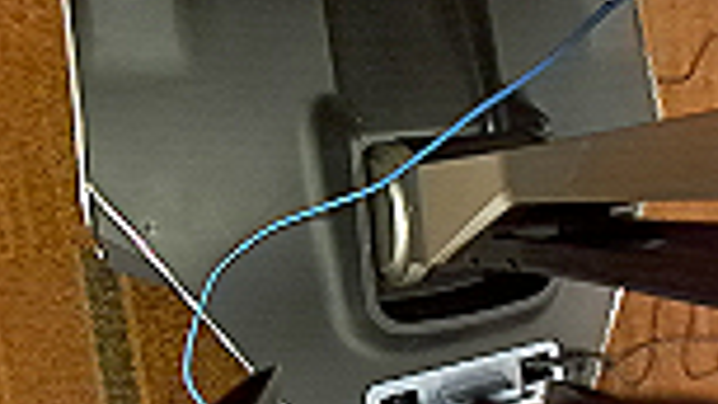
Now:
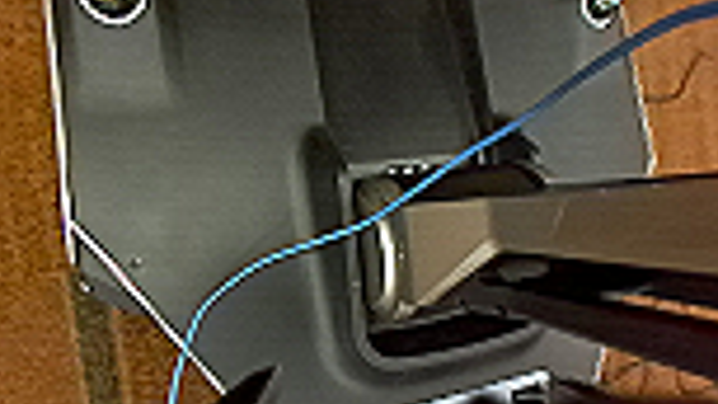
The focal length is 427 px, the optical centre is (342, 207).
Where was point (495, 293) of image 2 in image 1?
[507, 246]
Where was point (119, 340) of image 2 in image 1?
[132, 315]
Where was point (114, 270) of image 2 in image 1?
[129, 232]
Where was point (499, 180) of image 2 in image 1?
[510, 146]
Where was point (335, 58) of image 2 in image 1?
[345, 29]
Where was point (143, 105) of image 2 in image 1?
[156, 72]
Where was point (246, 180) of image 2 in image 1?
[258, 147]
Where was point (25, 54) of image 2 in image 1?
[37, 30]
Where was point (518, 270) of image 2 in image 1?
[530, 226]
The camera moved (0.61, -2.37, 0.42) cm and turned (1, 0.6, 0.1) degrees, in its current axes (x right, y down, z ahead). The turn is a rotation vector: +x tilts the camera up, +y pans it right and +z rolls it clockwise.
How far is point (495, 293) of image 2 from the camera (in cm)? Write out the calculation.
Match in image 1: (507, 246)
Lens distortion: small
With the camera's turn undone = (507, 246) rotated by (-1, -0.6, -0.1) degrees = (502, 253)
Shift in y = 253 − 293 = -40 px
Pixels from centre = 253 − 207 = 46 px
Depth = (focal length × move down − pixels from centre × move ahead) ÷ shift = (427 × (-2.37) − 46 × 0.42) ÷ (-40) = (-1011.99 − 19.32) ÷ (-40) = -1031.31 ÷ (-40) = 25.8 cm
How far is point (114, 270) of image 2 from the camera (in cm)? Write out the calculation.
Match in image 1: (129, 232)
Lens distortion: small
With the camera's turn undone = (129, 232) rotated by (-1, -0.6, -0.1) degrees = (123, 240)
Shift in y = 240 − 270 = -30 px
Pixels from centre = 240 − 207 = 33 px
Depth = (focal length × move down − pixels from centre × move ahead) ÷ shift = (427 × (-2.37) − 33 × 0.42) ÷ (-30) = (-1011.99 − 13.86) ÷ (-30) = -1025.85 ÷ (-30) = 34.2 cm
